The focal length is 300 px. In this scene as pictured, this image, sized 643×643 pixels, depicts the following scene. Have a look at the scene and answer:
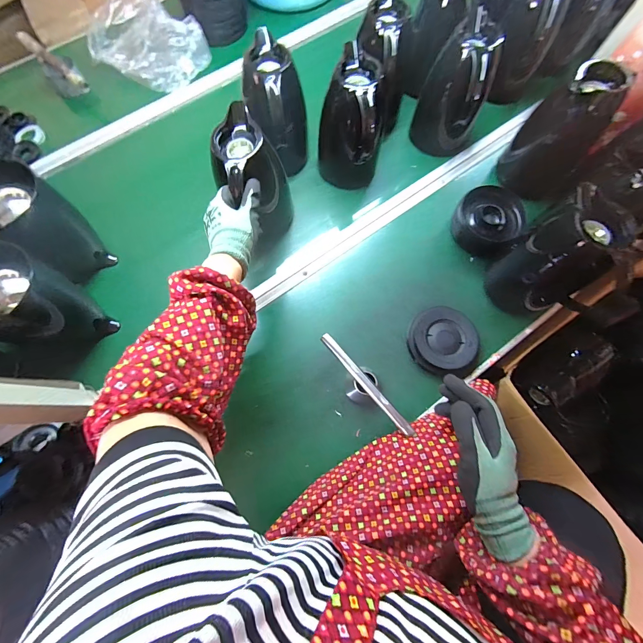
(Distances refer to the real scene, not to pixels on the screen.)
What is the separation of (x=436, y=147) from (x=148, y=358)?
0.708 m

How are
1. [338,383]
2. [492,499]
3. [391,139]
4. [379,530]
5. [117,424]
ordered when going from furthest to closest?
1. [391,139]
2. [338,383]
3. [379,530]
4. [492,499]
5. [117,424]

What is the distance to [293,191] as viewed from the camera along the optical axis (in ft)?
2.174

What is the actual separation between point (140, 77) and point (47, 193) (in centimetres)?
44.9

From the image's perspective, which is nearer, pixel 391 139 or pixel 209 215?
pixel 209 215

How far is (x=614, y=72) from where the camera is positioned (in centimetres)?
48.8

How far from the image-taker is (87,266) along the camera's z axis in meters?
0.565

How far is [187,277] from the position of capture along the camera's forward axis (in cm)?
34.4

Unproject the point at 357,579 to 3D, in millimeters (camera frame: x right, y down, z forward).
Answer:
(27, 197, 233)

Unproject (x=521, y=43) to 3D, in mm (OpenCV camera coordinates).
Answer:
(412, -573, 632)

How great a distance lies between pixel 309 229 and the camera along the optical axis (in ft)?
2.228

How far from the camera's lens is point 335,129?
22.10 inches

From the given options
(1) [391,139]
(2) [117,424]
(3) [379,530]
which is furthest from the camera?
(1) [391,139]

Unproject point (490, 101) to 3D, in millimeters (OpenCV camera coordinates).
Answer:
(421, -550, 766)

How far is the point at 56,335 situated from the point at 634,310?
1063 mm

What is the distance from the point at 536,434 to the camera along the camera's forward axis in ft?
1.837

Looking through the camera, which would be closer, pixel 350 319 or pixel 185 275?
pixel 185 275

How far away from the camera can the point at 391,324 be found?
1.910 ft

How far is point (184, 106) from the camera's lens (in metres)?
0.731

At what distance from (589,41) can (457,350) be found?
0.837 metres

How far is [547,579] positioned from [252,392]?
0.431 m

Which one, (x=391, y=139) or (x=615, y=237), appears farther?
(x=391, y=139)

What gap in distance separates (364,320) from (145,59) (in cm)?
83.8
